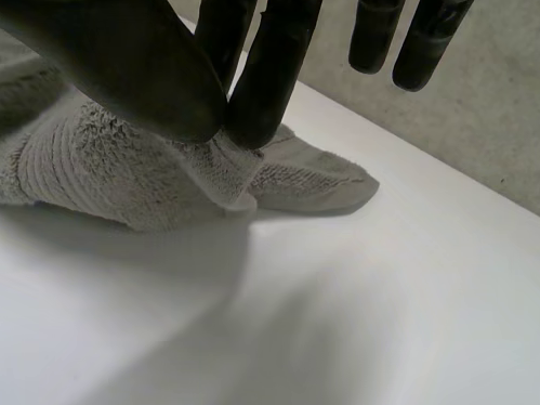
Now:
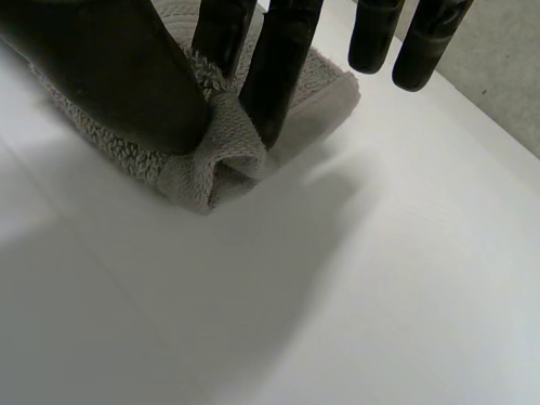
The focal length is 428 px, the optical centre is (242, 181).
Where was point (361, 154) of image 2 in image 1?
[410, 272]
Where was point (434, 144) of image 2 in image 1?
[469, 246]
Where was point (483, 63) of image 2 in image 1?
[494, 157]
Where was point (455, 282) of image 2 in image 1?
[516, 376]
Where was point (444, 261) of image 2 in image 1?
[502, 358]
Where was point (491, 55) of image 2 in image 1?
[500, 150]
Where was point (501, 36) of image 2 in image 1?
[505, 133]
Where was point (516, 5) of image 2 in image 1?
[511, 108]
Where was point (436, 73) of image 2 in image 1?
[455, 171]
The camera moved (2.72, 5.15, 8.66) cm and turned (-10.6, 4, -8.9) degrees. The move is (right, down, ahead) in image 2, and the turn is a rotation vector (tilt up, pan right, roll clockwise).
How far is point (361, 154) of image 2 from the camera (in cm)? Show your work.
Same point in image 1: (410, 272)
Lens distortion: small
With the camera's turn undone = (410, 272) rotated by (10.6, -4, 8.9) degrees = (363, 212)
Shift in y = 212 - 154 = 58 px
Pixels from centre = 212 - 181 = 31 px
Depth = (focal length · move down - pixels from centre · move ahead) / shift = (428 · 5.15 - 31 · 8.66) / 58 = (2204.2 - 268.46) / 58 = 1935.74 / 58 = 33.4 cm
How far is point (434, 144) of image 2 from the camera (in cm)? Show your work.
Same point in image 1: (469, 246)
Lens distortion: small
With the camera's turn undone = (469, 246) rotated by (10.6, -4, 8.9) degrees = (423, 196)
Shift in y = 196 - 144 = 52 px
Pixels from centre = 196 - 181 = 15 px
Depth = (focal length · move down - pixels from centre · move ahead) / shift = (428 · 5.15 - 15 · 8.66) / 52 = (2204.2 - 129.9) / 52 = 2074.3 / 52 = 39.9 cm
